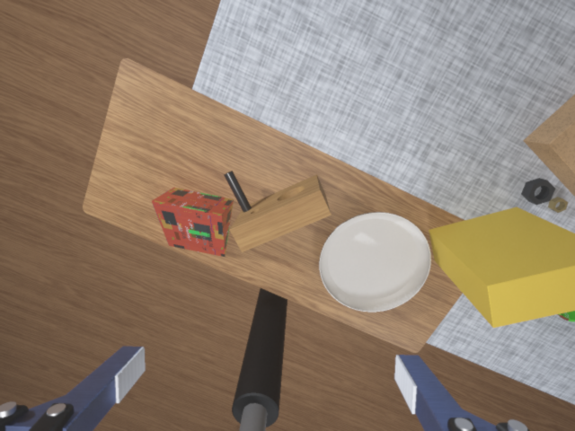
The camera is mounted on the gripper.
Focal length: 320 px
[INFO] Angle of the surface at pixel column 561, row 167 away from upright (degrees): 0
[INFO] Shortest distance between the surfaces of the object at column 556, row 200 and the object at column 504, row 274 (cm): 4
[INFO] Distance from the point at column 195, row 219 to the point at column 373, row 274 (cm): 29
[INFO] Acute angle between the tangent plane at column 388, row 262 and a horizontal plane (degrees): 0
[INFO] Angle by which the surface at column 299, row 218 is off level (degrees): 0
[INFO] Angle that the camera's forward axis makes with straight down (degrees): 18
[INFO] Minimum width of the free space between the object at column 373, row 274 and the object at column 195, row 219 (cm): 15
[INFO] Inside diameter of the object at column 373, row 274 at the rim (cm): 17
